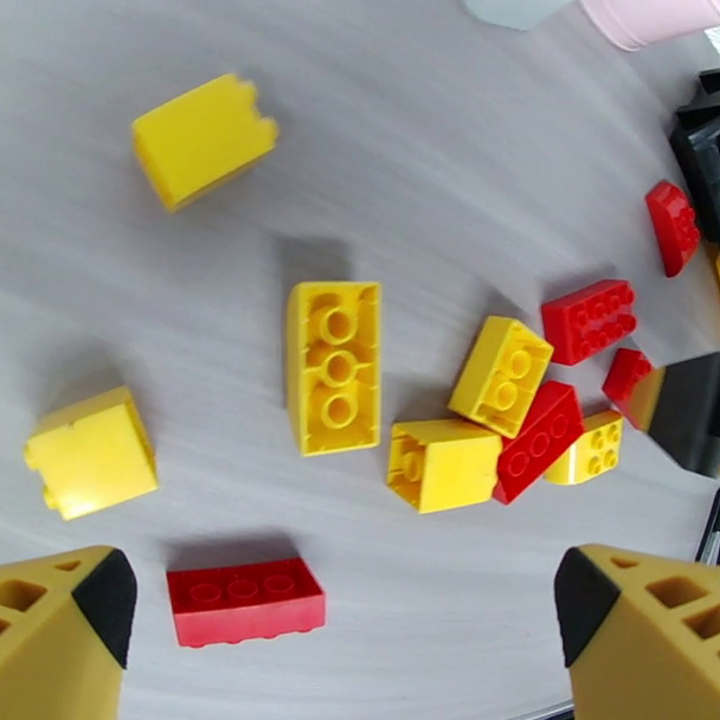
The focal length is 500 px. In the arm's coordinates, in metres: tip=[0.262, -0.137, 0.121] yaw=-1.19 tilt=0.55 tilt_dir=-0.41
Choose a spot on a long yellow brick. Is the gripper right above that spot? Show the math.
Long yellow brick: pixel (333, 367)
Where the gripper would land: (219, 443)
Offset right in the image ≈ 0.040 m
Offset up in the image ≈ 0.031 m
Image right, in the arm's axes = (cos(yaw), sin(yaw)) = (cos(-1.19), sin(-1.19)) = (0.372, -0.928)
Image up, in the arm's axes = (-sin(yaw), cos(yaw)) = (0.928, 0.372)
Move = offset right × image right + offset up × image up = 0.040 × (0.372, -0.928) + 0.031 × (0.928, 0.372) = (0.044, -0.026) m
Goal = tip + move = (0.262, -0.137) + (0.044, -0.026) = (0.306, -0.163) m
Length of the move = √(0.044² + (-0.026)²) = 0.051 m
Lined up (within 0.02 m)? 0.051 ≥ 0.02, so no
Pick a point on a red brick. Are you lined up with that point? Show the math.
Red brick: pixel (246, 600)
Where the gripper would land: (219, 443)
Offset right in the image ≈ 0.001 m
Offset up in the image ≈ -0.061 m
Image right, in the arm's axes = (cos(yaw), sin(yaw)) = (cos(-1.19), sin(-1.19)) = (0.372, -0.928)
Image up, in the arm's axes = (-sin(yaw), cos(yaw)) = (0.928, 0.372)
Move = offset right × image right + offset up × image up = 0.001 × (0.372, -0.928) + (-0.061) × (0.928, 0.372) = (-0.056, -0.024) m
Goal = tip + move = (0.262, -0.137) + (-0.056, -0.024) = (0.206, -0.161) m
Length of the move = √((-0.056)² + (-0.024)²) = 0.061 m
Lined up (within 0.02 m)? 0.061 ≥ 0.02, so no
